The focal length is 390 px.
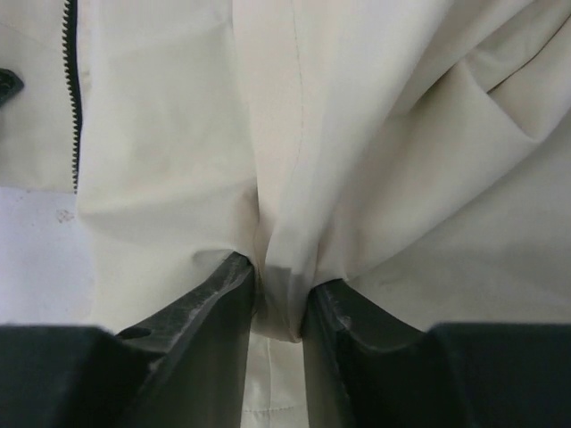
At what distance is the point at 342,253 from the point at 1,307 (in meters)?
0.380

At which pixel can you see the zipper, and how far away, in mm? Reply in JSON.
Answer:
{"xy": [72, 89], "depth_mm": 248}

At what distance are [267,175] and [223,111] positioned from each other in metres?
0.048

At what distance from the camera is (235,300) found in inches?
4.12

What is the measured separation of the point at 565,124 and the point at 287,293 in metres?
0.124

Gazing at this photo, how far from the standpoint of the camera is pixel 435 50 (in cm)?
13.3

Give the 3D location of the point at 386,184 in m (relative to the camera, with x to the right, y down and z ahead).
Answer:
(0.039, -0.011, 0.149)

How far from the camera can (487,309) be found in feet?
0.575

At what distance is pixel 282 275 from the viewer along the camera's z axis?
0.123m

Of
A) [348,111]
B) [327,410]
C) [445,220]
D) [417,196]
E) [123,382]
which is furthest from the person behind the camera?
[445,220]

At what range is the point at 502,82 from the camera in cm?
14.4

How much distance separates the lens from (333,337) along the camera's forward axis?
7.5 centimetres

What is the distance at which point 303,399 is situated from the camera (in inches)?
7.82

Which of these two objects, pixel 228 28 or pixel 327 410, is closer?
pixel 327 410

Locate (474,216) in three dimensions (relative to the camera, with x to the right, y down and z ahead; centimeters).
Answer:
(8.1, 0.1, 16.7)

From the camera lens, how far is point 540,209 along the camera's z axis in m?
0.157

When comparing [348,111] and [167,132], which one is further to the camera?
[167,132]

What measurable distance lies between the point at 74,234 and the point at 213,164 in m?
0.198
